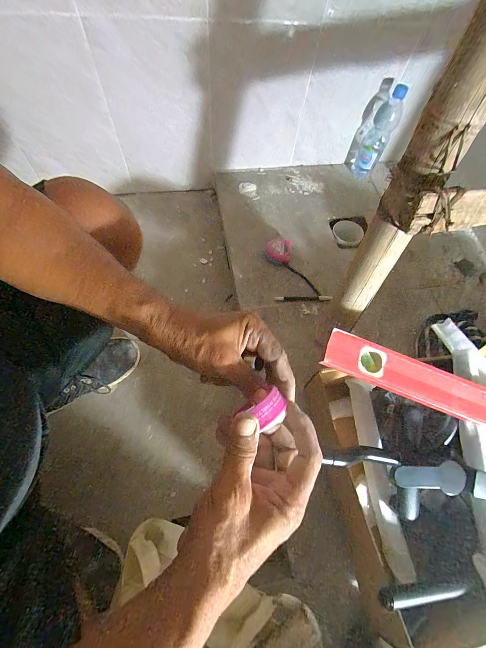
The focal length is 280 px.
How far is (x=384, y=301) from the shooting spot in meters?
0.690

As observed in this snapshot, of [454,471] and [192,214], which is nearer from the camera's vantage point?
[454,471]

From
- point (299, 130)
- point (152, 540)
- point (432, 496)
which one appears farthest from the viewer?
point (299, 130)

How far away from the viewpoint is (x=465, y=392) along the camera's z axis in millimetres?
446

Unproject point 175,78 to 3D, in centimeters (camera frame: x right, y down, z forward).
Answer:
(-16.1, -58.8, 66.4)

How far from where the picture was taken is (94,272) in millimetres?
281

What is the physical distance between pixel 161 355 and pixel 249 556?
51.9cm

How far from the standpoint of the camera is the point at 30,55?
0.584 m

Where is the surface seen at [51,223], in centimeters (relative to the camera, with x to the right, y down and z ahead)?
(-19.0, -10.0, 27.6)

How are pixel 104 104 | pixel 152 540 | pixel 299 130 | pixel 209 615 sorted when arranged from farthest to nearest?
pixel 299 130 → pixel 104 104 → pixel 152 540 → pixel 209 615

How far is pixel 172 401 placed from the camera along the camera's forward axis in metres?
0.643

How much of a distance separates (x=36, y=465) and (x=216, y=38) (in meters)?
0.866

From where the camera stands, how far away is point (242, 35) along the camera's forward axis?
0.603 metres

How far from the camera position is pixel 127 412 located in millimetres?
626

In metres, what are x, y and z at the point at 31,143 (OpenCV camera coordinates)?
(-0.562, -0.479, 0.735)

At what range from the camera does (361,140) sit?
0.881m

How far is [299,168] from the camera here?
3.017 feet

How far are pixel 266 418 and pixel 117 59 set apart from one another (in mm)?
813

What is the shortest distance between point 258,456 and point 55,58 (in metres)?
0.876

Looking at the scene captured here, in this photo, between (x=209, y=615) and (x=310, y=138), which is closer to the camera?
(x=209, y=615)

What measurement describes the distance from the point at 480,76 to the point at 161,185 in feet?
2.550

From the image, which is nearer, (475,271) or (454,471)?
(454,471)

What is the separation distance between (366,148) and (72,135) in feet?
2.782
